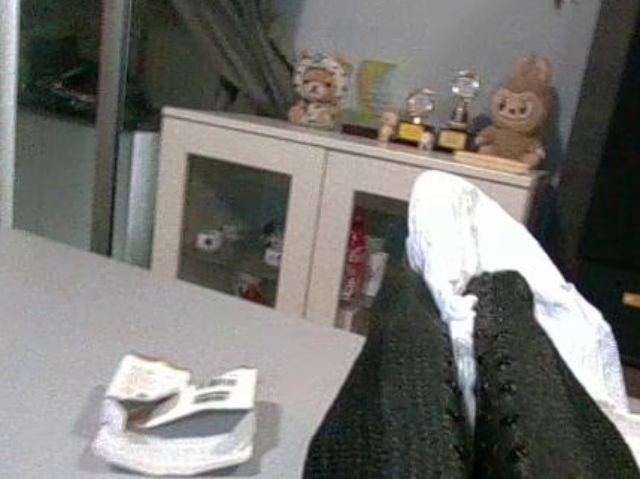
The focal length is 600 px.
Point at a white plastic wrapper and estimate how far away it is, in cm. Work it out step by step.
Position in the image: (143, 379)
Edges: (102, 410), (254, 428)
Size in pixels = sqrt((254 - 102)^2 + (428 - 410)^2) = 153 px
Actual size ≈ 9.6 cm
Depth = focal length * actual size / size in pixels = 600 * 9.6 / 153 = 37.6 cm
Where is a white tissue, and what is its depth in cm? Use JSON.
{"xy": [469, 223], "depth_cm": 11.0}
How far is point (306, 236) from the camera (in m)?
1.070
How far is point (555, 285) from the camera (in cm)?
11.5
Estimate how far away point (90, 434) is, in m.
0.392
